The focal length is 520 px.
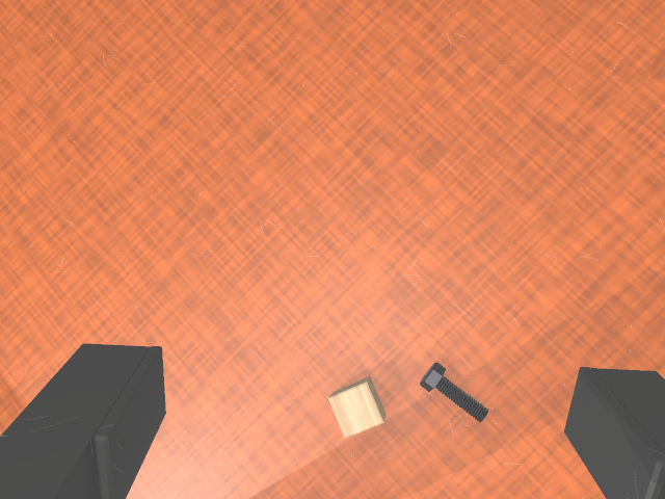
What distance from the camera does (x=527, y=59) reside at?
41.1 cm

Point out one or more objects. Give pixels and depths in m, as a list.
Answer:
- block (357,408): 0.374 m
- bolt (452,392): 0.382 m

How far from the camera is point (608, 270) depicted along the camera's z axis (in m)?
0.386

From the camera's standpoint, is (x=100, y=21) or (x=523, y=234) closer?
(x=523, y=234)

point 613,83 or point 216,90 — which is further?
point 216,90

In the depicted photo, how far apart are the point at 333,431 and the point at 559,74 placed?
1.083 ft

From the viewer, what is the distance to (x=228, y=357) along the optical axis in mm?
425

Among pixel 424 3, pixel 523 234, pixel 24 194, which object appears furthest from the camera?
pixel 24 194

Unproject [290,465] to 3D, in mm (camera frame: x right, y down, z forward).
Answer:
(-33, 169, 408)

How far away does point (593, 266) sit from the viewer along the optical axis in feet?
1.272

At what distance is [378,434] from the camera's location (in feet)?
1.312

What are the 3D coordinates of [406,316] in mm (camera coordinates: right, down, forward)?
(58, 52, 406)

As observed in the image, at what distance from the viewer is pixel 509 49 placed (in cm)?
41.4

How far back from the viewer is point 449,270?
0.404 metres

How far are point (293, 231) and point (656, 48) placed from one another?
31.3 centimetres

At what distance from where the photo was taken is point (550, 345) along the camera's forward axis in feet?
1.270

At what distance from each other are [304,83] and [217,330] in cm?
21.8

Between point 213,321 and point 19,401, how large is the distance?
188mm
